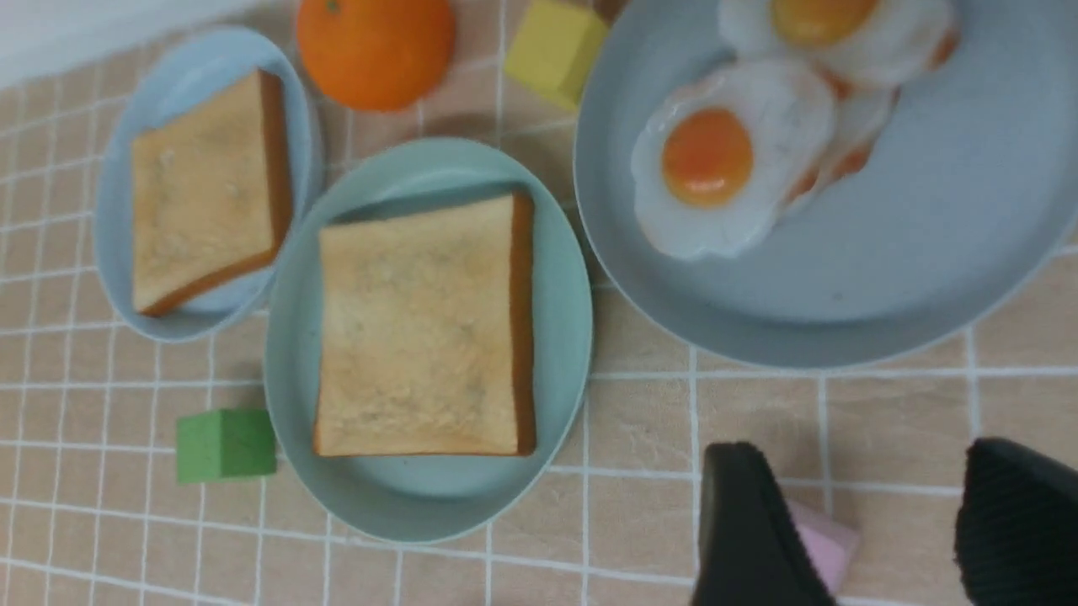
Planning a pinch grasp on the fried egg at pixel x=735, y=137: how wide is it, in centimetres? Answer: About 8.6 cm.
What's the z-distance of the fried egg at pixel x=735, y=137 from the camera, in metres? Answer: Depth: 0.288 m.
